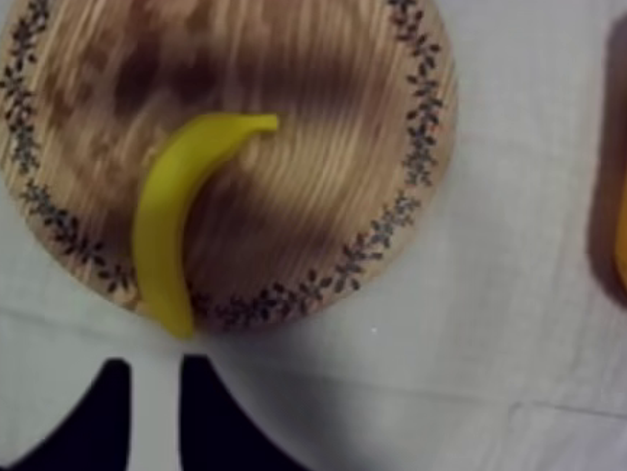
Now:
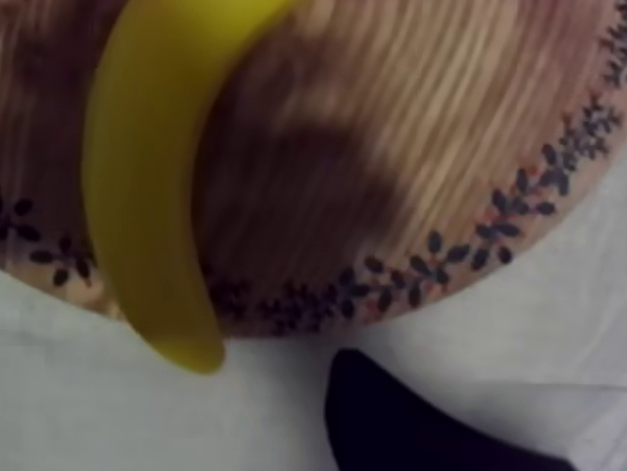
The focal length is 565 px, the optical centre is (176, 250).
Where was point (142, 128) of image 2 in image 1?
[162, 198]
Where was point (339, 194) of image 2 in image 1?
[259, 249]
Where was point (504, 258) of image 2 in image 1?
[355, 286]
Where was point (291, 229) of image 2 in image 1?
[235, 267]
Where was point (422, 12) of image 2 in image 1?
[301, 155]
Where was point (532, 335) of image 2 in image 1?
[393, 349]
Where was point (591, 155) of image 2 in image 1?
[402, 225]
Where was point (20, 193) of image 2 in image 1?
[99, 238]
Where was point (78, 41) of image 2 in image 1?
[138, 165]
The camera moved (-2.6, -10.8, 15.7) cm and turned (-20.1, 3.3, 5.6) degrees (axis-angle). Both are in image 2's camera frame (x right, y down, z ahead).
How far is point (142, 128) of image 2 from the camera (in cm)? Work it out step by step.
Match in image 1: (162, 198)
Lens distortion: small
With the camera's turn undone = (162, 198) rotated by (20.1, -3.3, -5.6) degrees = (110, -14)
Disparity in y = -14 − 128 = -142 px
Pixels from centre = -14 − 250 = -264 px
Depth = (focal length × move down − pixels from centre × move ahead) / disparity = (565 × (-10.8) − (-264) × 15.7) / (-142) = (-6102 − (-4144.8)) / (-142) = -1957.2 / (-142) = 13.8 cm
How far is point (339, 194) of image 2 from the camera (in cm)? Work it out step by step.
Match in image 1: (259, 249)
Lens distortion: small
With the camera's turn undone = (259, 249) rotated by (20.1, -3.3, -5.6) degrees = (219, 36)
Disparity in y = 36 − 194 = -158 px
Pixels from centre = 36 − 250 = -214 px
Depth = (focal length × move down − pixels from centre × move ahead) / disparity = (565 × (-10.8) − (-214) × 15.7) / (-158) = (-6102 − (-3359.8)) / (-158) = -2742.2 / (-158) = 17.4 cm
